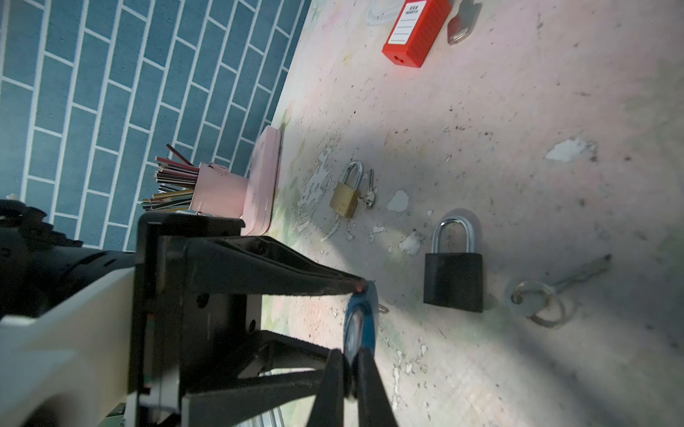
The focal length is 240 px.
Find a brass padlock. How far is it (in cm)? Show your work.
Location: (343, 203)
Edge pixels: (339, 214), (358, 161)
Span in the image = sqrt((358 - 339)^2 + (214 - 161)^2) = 56 px
Actual span: about 5.4 cm
Depth = focal length * actual span / span in the image = 240 * 5.4 / 56 = 23.1 cm
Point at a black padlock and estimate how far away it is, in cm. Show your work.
Location: (454, 272)
Edge pixels: (453, 308), (456, 215)
Span in the image = sqrt((456 - 453)^2 + (308 - 215)^2) = 93 px
Actual span: about 5.0 cm
Depth = focal length * actual span / span in the image = 240 * 5.0 / 93 = 12.9 cm
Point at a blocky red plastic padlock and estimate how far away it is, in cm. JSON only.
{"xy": [424, 15], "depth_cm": 18.4}
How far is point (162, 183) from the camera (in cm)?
40.2
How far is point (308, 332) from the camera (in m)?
0.25
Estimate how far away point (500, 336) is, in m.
0.12
